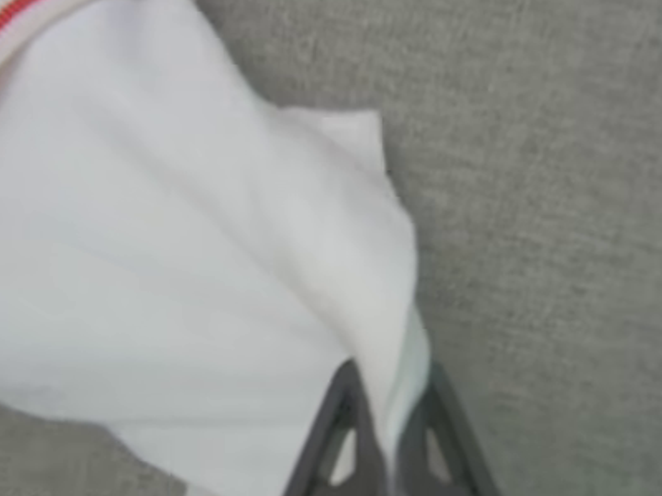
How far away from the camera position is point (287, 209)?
0.121 meters

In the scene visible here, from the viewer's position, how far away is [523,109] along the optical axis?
14.9 centimetres

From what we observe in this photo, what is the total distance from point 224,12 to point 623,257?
0.288 feet

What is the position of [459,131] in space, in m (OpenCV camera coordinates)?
(0.023, -0.021, 0.150)

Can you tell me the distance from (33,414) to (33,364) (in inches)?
0.78

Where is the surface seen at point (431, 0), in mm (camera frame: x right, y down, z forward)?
(19, -46, 155)

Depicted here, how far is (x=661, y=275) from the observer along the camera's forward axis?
14.0 cm

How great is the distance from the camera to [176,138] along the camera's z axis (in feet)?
0.448

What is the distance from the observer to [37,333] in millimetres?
136

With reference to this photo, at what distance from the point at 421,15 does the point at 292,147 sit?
0.143ft

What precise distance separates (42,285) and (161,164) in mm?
28

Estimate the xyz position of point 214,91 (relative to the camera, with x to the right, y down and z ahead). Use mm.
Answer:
(-19, -26, 138)

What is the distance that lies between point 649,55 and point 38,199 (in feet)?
0.363

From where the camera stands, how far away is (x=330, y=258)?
0.113 metres

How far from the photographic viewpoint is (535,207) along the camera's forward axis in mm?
145

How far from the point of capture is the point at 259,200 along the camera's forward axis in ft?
0.416

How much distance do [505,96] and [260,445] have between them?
0.251ft

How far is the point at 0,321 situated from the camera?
13.7cm
